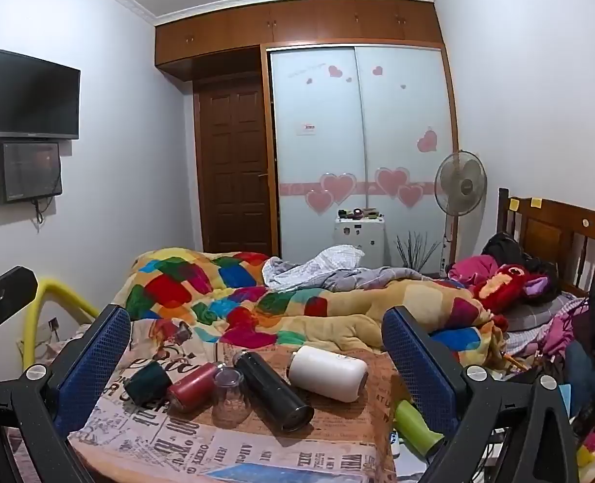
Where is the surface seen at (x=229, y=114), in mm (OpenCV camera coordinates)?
(-682, -1316, 2851)

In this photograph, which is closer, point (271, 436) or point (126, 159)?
point (271, 436)

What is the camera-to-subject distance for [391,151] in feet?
7.262

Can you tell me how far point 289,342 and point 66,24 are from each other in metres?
2.091

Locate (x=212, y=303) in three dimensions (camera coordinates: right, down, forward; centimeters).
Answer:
(-32.1, 24.2, 111.4)

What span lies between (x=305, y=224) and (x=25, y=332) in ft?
6.858

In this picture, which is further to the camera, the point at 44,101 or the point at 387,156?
the point at 387,156

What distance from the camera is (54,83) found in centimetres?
103.4

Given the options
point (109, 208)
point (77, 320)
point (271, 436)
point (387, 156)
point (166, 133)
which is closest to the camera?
point (271, 436)

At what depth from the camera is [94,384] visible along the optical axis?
75 mm

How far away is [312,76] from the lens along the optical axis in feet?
7.026

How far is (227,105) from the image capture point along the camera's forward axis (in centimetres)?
283.3

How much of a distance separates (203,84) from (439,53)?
7.825 ft

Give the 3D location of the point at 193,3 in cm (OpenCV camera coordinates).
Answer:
(-82.1, -207.5, 188.8)

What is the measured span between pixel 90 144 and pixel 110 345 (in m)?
1.981

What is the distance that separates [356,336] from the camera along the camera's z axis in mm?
839

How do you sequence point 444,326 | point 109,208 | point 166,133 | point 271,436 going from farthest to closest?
point 166,133
point 109,208
point 444,326
point 271,436

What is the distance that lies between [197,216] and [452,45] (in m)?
3.005

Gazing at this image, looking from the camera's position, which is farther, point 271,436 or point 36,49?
point 36,49

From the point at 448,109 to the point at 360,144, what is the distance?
84.2 centimetres

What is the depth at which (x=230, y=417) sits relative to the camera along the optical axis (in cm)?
45.9

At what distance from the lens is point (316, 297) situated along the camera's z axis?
3.405 ft

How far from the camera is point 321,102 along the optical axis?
7.181 ft
